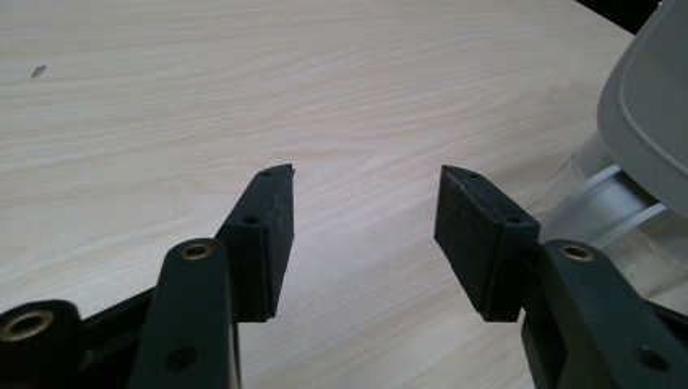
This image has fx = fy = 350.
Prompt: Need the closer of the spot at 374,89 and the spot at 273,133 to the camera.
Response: The spot at 273,133.

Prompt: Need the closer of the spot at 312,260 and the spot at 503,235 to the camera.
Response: The spot at 503,235.

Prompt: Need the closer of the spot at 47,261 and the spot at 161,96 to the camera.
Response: The spot at 47,261.

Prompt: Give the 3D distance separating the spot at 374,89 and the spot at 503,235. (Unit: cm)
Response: 24.0 centimetres.

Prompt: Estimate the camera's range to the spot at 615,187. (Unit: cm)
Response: 13.4 centimetres.

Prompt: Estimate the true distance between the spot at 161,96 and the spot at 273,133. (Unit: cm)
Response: 8.4 centimetres.

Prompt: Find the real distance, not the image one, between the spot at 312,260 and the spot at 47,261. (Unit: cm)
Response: 12.5 centimetres.

